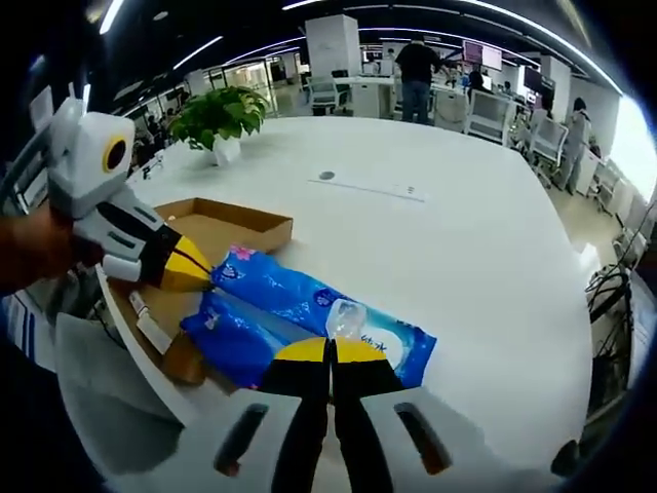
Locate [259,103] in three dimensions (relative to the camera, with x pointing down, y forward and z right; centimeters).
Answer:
(-53.1, 66.7, -26.6)

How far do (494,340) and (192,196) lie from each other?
0.812 meters

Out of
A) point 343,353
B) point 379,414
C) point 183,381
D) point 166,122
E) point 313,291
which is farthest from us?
point 166,122

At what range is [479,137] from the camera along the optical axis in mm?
1664

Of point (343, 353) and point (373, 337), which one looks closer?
point (343, 353)

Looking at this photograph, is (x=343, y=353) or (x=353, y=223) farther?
(x=353, y=223)

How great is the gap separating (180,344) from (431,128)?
41.35 inches

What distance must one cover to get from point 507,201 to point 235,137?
86.0 cm

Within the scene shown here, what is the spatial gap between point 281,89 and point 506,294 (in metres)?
6.132

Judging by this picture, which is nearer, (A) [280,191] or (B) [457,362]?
(B) [457,362]

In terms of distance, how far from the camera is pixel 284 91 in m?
4.496

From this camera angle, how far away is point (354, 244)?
0.367 meters

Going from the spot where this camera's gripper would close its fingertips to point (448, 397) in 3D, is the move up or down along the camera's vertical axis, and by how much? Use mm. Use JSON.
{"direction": "down", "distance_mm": 132}

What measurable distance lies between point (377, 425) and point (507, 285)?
14.28 inches

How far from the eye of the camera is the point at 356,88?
248.6 cm

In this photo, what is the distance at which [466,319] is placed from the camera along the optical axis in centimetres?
24.7

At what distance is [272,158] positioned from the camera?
670 millimetres

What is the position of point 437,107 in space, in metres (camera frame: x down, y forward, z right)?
(-1.765, 2.150, 1.413)

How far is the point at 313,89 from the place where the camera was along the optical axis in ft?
9.106

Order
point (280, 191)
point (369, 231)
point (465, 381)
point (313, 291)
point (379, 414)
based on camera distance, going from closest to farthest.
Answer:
point (379, 414)
point (313, 291)
point (465, 381)
point (369, 231)
point (280, 191)

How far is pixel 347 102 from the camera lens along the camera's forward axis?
2.865 m

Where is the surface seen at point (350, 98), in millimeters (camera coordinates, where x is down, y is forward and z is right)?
(-2228, 2782, 328)

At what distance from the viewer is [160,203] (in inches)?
23.65

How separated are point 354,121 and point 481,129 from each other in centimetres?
175.9

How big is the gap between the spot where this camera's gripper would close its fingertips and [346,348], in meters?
0.032

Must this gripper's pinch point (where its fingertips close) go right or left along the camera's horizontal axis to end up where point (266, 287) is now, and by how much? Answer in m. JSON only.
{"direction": "left", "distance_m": 0.052}

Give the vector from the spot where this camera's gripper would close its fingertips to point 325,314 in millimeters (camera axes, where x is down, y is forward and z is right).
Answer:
(-13, -4, -13)
